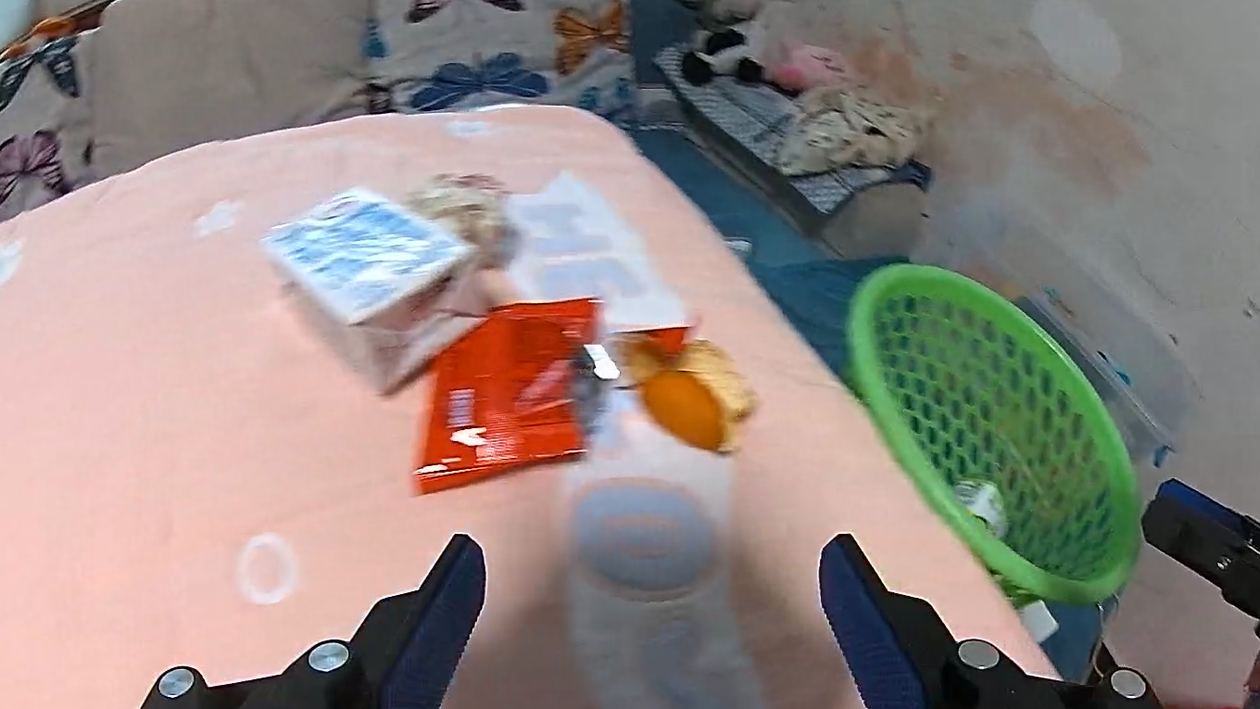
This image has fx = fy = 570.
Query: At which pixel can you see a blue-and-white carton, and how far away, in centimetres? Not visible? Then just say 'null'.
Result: (368, 284), 20.8 centimetres
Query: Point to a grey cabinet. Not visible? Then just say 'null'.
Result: null
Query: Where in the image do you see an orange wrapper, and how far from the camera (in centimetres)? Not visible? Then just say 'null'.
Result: (692, 397), 23.8 centimetres
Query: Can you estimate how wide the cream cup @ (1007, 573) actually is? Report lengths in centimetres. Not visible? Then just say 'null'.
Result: null
